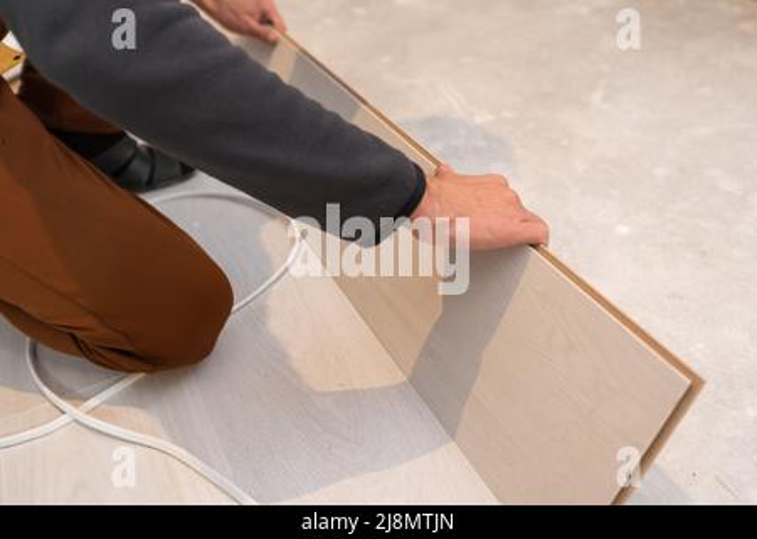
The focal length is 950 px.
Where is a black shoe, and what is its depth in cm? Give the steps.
Pixel: (128, 160)
Edge pixels: (54, 133), (185, 179)
Size in pixels = √((185 - 54)² + (179 - 133)²) = 139 px
True size ≈ 20.0 cm
Distance from the camera = focal length · true size / size in pixels = 950 · 20.0 / 139 = 136.7 cm
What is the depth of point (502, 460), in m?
0.98
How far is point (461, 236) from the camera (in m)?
0.88
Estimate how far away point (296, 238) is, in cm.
130.3
